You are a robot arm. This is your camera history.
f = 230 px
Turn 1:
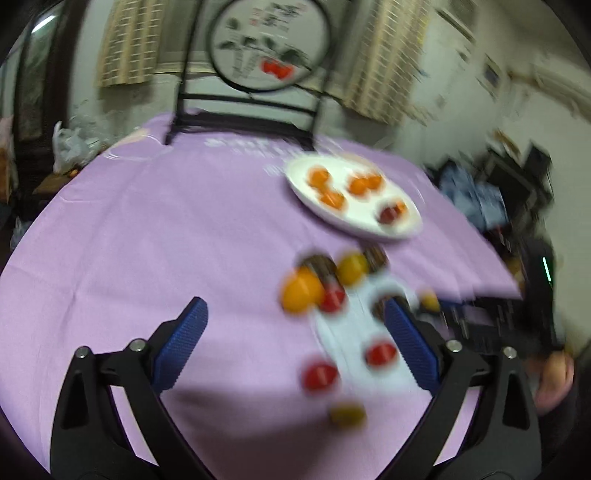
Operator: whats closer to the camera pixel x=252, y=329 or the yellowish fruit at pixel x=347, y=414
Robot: yellowish fruit at pixel x=347, y=414
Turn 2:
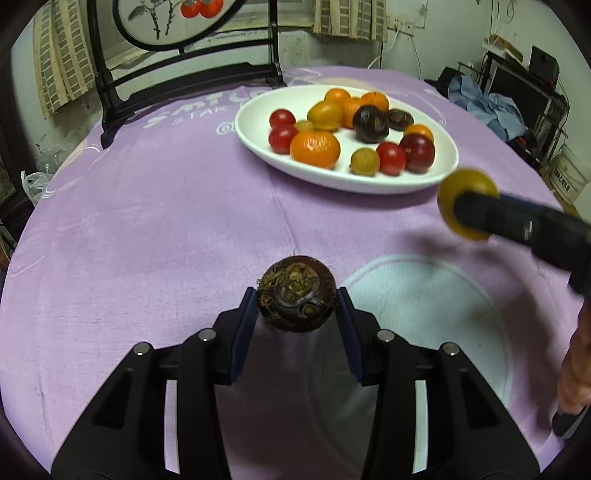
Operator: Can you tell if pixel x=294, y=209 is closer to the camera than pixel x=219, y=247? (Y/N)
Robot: N
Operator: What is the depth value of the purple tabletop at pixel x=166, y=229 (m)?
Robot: 0.159
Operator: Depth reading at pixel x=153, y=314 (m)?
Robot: 0.117
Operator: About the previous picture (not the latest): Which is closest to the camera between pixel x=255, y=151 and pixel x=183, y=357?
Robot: pixel x=183, y=357
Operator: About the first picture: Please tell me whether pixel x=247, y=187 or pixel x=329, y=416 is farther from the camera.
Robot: pixel x=247, y=187
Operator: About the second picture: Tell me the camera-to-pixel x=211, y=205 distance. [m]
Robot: 0.174
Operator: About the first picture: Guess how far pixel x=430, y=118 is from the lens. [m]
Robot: 1.082
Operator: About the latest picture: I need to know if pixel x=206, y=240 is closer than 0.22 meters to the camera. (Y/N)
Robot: Y
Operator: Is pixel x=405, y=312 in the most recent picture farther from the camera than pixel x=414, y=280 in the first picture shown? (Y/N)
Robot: N
